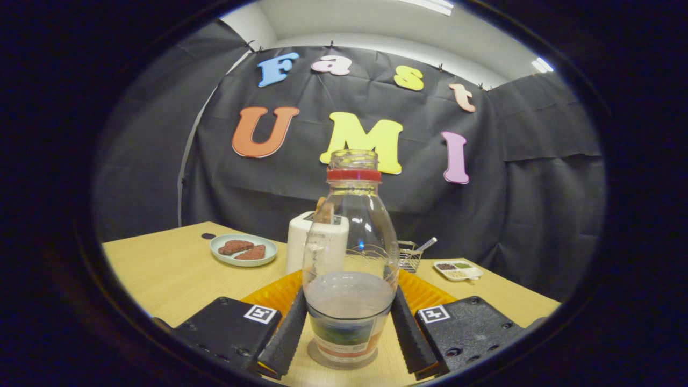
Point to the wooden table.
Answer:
(161, 274)

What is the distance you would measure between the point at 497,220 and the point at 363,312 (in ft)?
3.482

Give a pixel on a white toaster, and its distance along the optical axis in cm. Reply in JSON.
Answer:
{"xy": [298, 242], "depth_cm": 31.8}

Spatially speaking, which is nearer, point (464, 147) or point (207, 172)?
point (207, 172)

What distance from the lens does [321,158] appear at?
2.239 feet

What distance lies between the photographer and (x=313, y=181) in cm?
67.2

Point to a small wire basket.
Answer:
[409, 257]

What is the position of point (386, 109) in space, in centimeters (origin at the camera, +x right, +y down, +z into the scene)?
(18.0, -50.2, 73.4)

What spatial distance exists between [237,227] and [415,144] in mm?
892

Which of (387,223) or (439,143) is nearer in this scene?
(387,223)

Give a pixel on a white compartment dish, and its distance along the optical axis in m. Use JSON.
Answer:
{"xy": [458, 270], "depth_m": 0.442}

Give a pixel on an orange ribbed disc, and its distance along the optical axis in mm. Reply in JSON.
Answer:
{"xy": [274, 295], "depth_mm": 87}

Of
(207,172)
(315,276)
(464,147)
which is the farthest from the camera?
(464,147)

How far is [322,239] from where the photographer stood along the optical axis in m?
0.090

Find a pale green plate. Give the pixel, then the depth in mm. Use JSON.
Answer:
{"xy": [243, 250], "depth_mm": 418}

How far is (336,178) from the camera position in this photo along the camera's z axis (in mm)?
95

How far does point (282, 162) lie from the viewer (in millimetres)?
668

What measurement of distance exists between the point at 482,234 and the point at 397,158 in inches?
25.67

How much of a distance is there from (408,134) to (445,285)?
705mm

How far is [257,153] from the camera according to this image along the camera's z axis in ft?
2.171

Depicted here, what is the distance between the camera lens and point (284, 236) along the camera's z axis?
0.652 m

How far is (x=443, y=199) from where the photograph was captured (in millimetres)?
714

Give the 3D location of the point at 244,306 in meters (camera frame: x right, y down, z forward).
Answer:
(-0.054, 0.063, 0.062)
